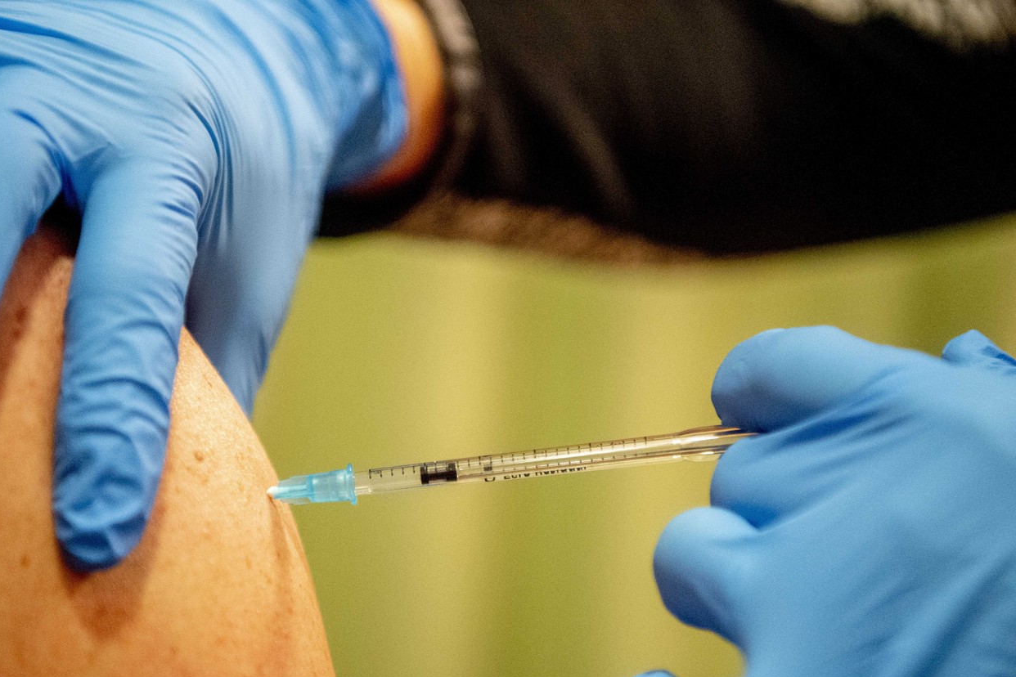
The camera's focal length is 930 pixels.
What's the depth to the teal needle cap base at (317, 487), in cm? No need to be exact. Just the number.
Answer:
18
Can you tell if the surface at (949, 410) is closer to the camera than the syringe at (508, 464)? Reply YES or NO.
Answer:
YES
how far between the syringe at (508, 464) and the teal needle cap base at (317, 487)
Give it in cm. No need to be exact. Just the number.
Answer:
4
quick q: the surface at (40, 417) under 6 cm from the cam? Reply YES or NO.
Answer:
NO
